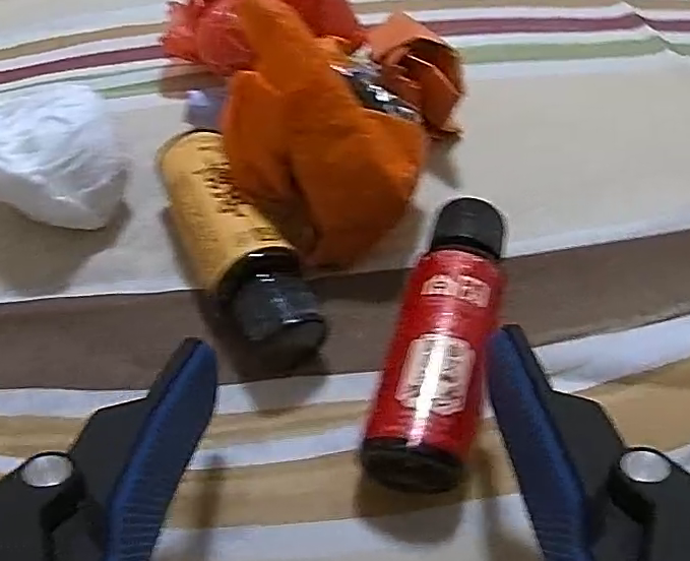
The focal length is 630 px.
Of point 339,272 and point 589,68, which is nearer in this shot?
point 339,272

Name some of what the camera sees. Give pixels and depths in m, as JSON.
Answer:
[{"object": "yellow bottle", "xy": [231, 238], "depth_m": 0.145}, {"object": "white crumpled bag", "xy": [43, 157], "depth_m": 0.153}, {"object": "red bottle", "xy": [434, 345], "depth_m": 0.128}]

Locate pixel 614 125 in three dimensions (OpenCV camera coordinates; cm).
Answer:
(9.5, -5.2, 20.0)

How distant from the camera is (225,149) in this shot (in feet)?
0.493

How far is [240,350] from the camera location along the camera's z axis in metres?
0.151

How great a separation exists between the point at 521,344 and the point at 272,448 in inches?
2.37

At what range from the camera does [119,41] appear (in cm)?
23.6

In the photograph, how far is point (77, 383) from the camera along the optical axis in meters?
0.144

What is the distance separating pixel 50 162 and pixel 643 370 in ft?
0.539

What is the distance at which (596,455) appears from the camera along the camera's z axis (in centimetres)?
8.3

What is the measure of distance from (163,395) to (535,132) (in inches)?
5.97

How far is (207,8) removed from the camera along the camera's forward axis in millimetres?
201

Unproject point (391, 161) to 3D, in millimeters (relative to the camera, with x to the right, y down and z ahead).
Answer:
(11, -28, 147)

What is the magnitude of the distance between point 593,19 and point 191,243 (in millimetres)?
202

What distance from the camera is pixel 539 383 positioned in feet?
0.327

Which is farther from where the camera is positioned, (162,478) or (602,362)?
(602,362)

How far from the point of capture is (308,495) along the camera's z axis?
5.09 inches

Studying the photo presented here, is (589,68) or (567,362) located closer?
(567,362)
